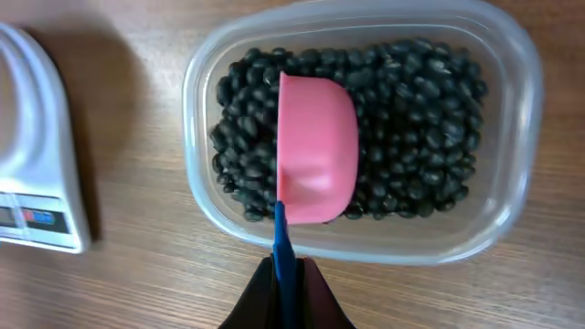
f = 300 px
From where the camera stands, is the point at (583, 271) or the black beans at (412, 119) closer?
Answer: In the comparison between the point at (583, 271) and the black beans at (412, 119), the closer to the camera is the black beans at (412, 119).
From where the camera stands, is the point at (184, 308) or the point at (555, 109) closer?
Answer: In the comparison between the point at (184, 308) and the point at (555, 109), the closer to the camera is the point at (555, 109).
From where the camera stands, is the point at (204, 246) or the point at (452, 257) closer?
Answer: In the comparison between the point at (204, 246) and the point at (452, 257), the closer to the camera is the point at (452, 257).
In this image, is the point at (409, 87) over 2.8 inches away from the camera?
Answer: Yes
